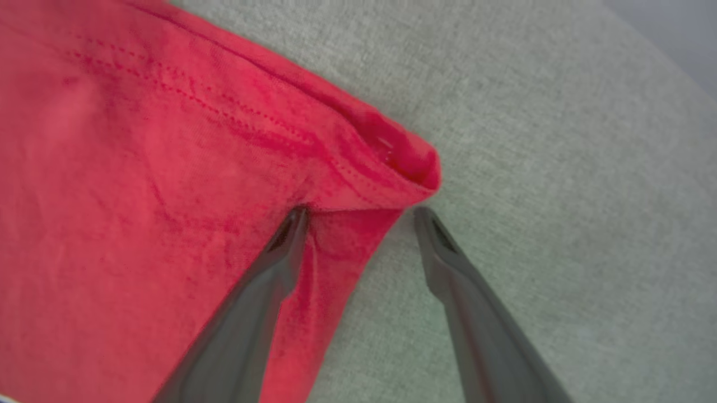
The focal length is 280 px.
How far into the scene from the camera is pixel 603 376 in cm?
11.6

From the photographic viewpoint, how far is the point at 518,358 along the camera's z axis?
5.9cm

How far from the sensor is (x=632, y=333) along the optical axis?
0.113 meters

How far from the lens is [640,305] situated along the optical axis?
10.8 centimetres

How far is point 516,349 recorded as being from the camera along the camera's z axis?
0.195 ft

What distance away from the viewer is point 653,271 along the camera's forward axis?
0.346 feet

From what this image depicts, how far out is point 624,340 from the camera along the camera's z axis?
0.114m

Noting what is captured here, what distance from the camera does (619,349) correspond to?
116mm
